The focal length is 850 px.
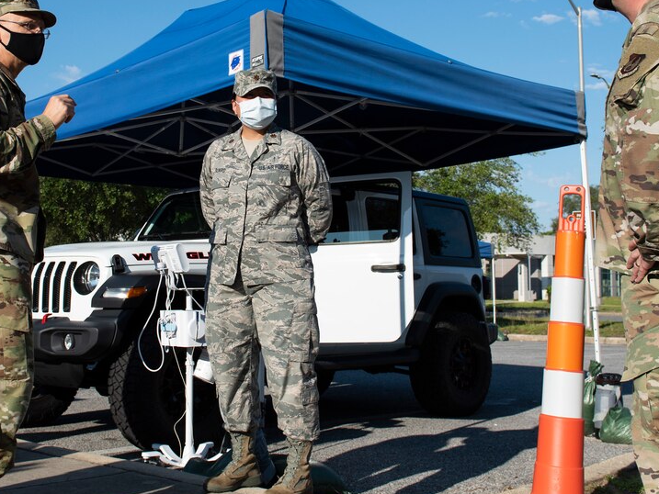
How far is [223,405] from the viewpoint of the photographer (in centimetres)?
409

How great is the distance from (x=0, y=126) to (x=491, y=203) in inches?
1235

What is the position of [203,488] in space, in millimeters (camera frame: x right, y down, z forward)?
(-608, 1164, 4100)

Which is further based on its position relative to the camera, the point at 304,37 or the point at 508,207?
the point at 508,207

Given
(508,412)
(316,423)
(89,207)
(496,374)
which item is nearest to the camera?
(316,423)

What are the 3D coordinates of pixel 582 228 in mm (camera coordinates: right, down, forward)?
(1081, -81, 3661)

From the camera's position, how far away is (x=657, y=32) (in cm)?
264

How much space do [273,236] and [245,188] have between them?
0.28 metres

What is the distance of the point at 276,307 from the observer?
3.93m

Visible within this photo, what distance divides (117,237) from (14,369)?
24.4 metres

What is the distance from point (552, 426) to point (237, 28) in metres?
2.77

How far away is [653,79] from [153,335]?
3511 mm

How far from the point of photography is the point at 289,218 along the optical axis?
4039 mm

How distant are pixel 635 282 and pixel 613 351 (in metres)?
14.1

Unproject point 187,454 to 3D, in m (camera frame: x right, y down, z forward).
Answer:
(-0.79, 1.16, 4.73)

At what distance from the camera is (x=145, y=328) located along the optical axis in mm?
5169

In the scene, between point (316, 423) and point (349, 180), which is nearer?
point (316, 423)

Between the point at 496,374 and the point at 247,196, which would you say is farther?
the point at 496,374

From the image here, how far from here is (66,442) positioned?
5898mm

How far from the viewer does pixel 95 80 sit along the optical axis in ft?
19.3

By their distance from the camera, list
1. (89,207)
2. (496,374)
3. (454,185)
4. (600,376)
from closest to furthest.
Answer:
(600,376), (496,374), (89,207), (454,185)

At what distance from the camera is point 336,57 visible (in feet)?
16.5

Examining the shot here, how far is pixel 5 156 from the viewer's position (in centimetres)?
315
